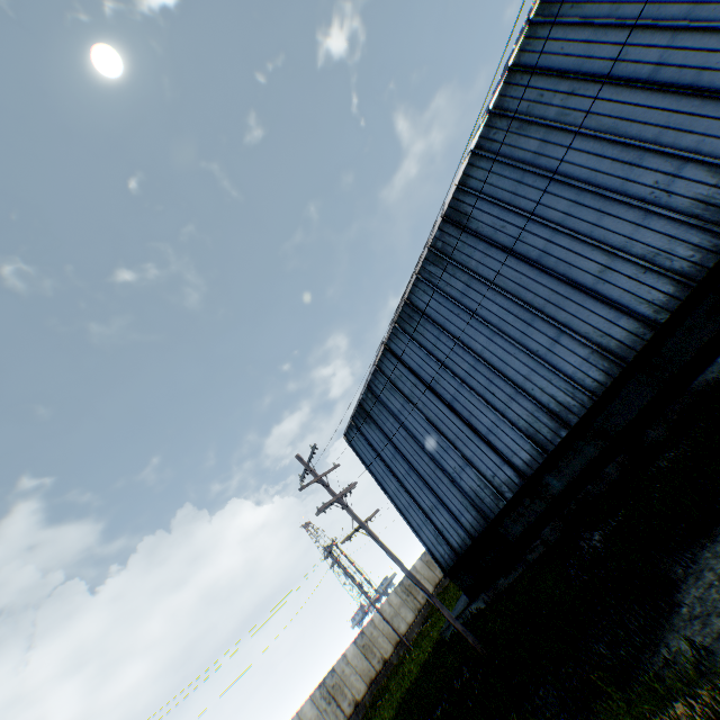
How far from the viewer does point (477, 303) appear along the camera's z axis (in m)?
15.7

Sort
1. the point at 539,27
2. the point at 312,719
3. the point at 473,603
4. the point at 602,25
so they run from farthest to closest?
the point at 312,719
the point at 473,603
the point at 539,27
the point at 602,25

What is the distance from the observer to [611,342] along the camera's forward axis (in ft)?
39.4

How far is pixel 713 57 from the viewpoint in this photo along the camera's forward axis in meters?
9.79

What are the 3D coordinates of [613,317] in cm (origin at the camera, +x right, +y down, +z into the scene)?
(841, -140, 1193)

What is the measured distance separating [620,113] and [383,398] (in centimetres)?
1530

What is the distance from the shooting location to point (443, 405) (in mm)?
17422

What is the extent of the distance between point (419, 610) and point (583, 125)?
124 ft

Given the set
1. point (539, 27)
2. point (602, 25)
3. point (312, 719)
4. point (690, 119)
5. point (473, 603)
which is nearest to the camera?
point (690, 119)

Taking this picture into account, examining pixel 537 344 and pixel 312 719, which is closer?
pixel 537 344

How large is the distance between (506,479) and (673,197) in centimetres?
1128

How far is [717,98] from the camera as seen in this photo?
9.80 metres

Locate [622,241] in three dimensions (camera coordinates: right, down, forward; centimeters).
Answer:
(847, -383, 1161)

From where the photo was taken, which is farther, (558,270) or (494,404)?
(494,404)

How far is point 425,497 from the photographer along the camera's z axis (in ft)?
61.3

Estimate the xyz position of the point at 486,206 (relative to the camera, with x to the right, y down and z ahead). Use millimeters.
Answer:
(5295, -6425, 15062)

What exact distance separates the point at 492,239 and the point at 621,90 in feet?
18.8

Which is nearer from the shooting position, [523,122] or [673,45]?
[673,45]

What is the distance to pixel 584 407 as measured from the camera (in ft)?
41.9

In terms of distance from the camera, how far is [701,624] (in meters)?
5.25

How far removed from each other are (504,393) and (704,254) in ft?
24.6

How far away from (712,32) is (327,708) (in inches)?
1532

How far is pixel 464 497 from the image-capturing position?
1689 centimetres
